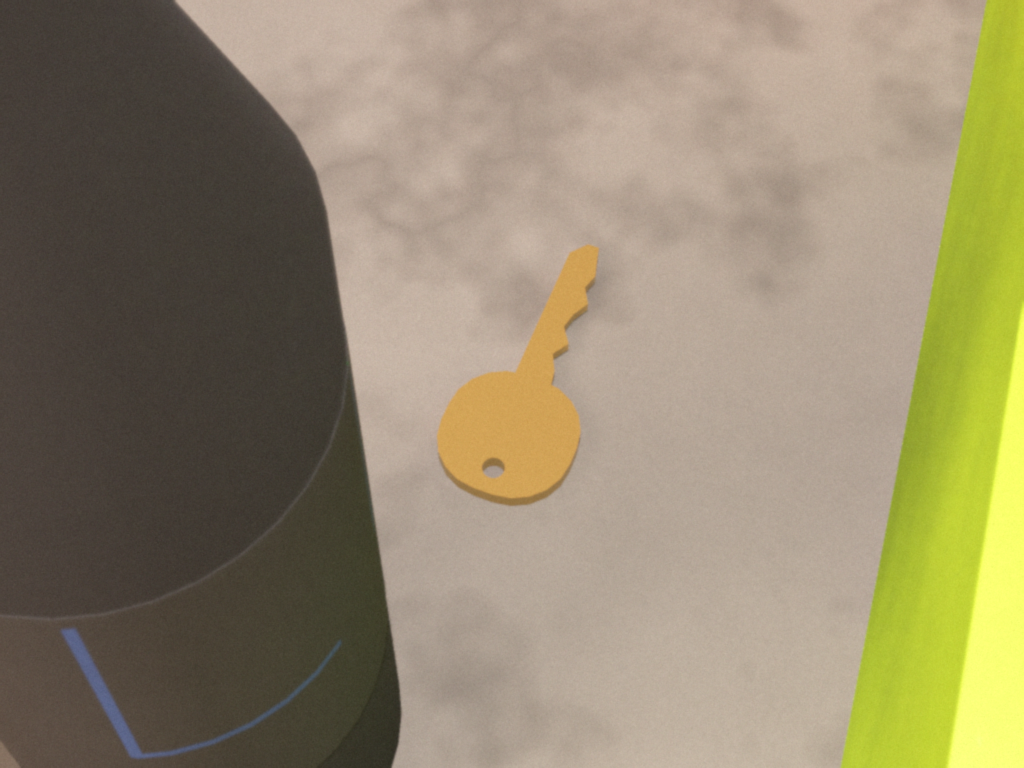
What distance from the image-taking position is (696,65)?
0.381 meters

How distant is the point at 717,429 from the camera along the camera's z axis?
1.116 feet

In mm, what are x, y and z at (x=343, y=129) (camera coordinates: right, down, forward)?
(-33, -50, 373)

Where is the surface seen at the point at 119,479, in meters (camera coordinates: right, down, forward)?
(-0.037, 0.009, 0.179)

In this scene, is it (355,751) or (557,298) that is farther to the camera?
(557,298)

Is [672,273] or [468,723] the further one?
[672,273]

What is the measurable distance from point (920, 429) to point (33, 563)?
16.6 centimetres

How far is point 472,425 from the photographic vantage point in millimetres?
337

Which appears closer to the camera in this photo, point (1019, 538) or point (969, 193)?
point (1019, 538)

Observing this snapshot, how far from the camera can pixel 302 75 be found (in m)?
0.380

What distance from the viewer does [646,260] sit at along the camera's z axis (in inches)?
14.09

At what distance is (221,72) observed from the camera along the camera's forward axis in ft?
0.587

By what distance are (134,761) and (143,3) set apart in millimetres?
112

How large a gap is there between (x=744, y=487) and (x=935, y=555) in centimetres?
9.4

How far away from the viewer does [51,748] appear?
0.240 m

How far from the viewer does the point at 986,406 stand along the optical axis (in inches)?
8.83
